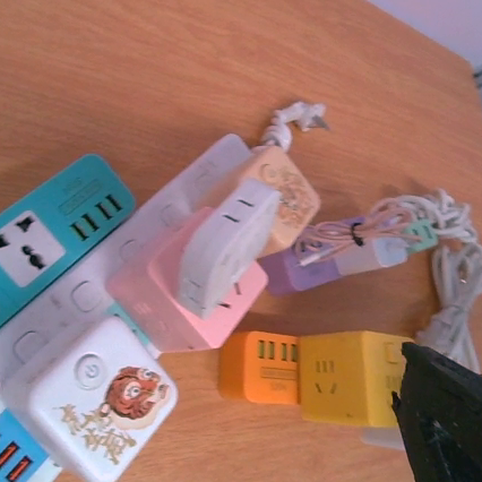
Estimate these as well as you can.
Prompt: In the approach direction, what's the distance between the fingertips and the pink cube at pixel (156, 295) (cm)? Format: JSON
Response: {"answer_cm": 11.8}

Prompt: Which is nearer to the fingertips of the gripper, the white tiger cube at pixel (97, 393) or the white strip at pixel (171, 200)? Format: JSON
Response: {"answer": "white tiger cube"}

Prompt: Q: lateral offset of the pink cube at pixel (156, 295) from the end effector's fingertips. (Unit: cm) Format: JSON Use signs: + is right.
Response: {"right_cm": -2.0}

